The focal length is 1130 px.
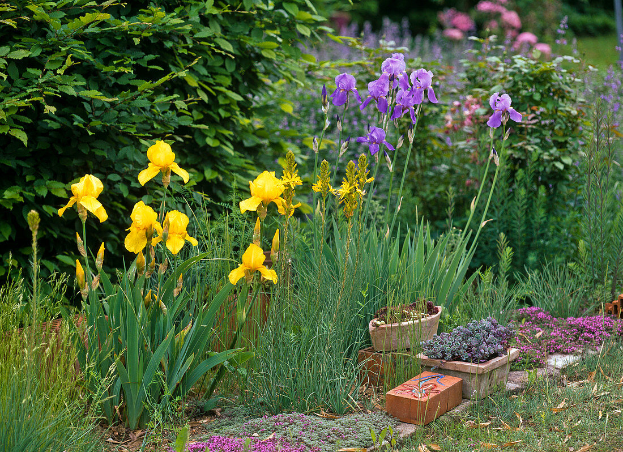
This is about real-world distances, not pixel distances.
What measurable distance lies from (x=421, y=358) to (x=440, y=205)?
188 inches

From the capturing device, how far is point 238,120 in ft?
26.0

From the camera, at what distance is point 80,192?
4.29 meters

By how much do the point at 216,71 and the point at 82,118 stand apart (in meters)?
1.29

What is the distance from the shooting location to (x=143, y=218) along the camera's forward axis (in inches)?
171

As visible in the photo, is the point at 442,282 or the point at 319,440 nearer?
the point at 319,440

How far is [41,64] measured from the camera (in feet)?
20.4

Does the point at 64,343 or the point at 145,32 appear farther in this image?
the point at 145,32

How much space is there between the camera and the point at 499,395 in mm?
5250

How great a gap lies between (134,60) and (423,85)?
1.79m

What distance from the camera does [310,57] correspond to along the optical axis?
27.7ft

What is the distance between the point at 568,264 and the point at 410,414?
3222 mm

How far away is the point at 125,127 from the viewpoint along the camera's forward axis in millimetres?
6102

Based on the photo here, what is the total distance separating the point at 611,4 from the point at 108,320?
124ft

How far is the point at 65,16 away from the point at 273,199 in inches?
90.0

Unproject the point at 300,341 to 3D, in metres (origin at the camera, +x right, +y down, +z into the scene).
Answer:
(-0.05, 0.51, 5.01)

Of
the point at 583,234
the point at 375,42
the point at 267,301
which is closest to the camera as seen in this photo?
the point at 267,301

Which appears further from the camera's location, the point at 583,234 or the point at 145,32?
the point at 583,234

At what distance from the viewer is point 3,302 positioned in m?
5.02

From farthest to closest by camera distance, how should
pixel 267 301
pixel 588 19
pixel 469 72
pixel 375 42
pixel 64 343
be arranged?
pixel 588 19, pixel 375 42, pixel 469 72, pixel 267 301, pixel 64 343

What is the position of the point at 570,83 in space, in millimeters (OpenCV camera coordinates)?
(2099, -1154, 9187)

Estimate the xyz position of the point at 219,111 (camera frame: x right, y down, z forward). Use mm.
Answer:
(-594, -737, 7324)

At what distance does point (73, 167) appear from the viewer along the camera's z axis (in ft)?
21.3
